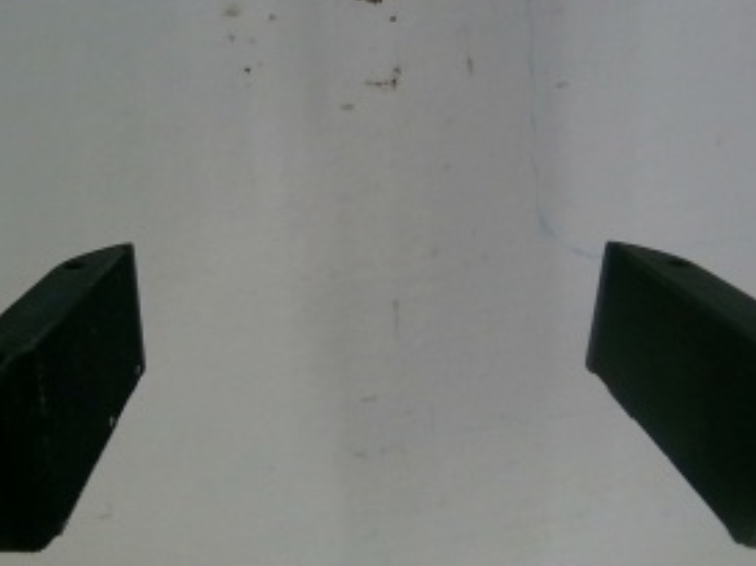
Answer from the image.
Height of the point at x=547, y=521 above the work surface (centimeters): 0.0
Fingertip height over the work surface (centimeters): 13.0
